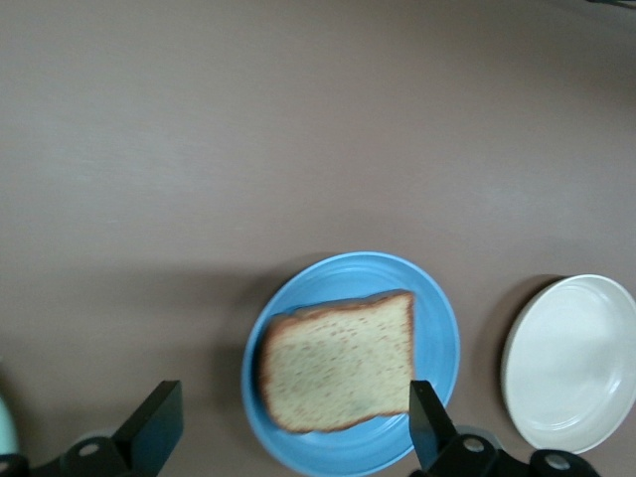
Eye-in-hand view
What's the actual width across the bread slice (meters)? 0.136 m
